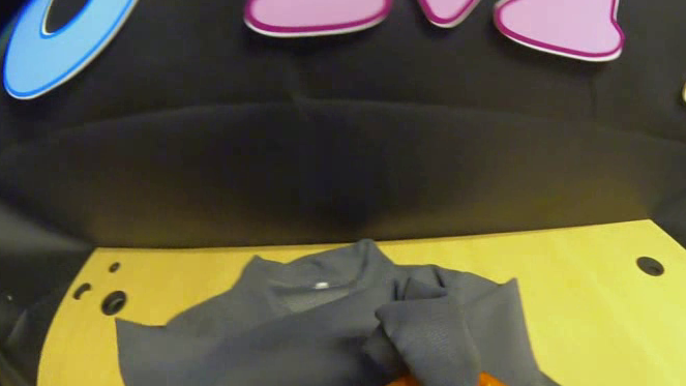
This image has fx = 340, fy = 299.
how far away is the grey garment at (272, 358) from the camera in this shot
Reply in plain English. Answer: Its depth is about 28.5 centimetres.
Say how much deeper the collar at (314, 280) sits than the spot at pixel (628, 71). Reply in plain English. Answer: Just about 16.2 centimetres.
Tell me how far into the scene the spot at pixel (653, 76) sits, measured from the camera. Reply in plain English. Answer: Somewhere near 22.8 centimetres.
how far between the grey garment at (272, 358) and the collar at (314, 280)
Reply in plain English. Answer: Just about 13.1 centimetres.
